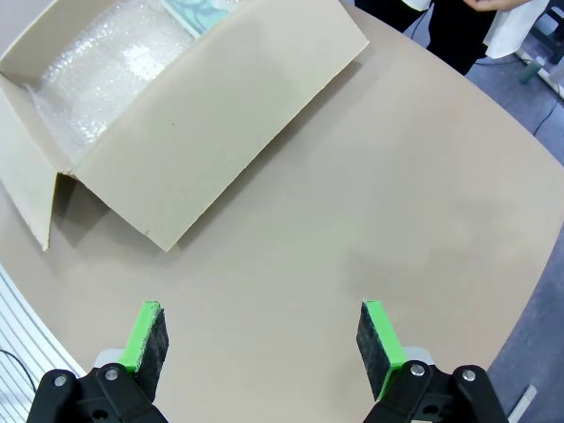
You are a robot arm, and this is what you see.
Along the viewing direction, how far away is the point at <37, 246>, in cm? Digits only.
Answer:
37.6
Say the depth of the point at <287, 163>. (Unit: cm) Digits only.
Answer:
37.7
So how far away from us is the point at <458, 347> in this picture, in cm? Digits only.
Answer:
33.1
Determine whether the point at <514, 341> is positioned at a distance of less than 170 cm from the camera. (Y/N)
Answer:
Y.
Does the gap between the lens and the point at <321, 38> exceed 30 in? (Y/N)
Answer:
N.
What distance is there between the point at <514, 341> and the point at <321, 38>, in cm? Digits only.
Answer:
135.5
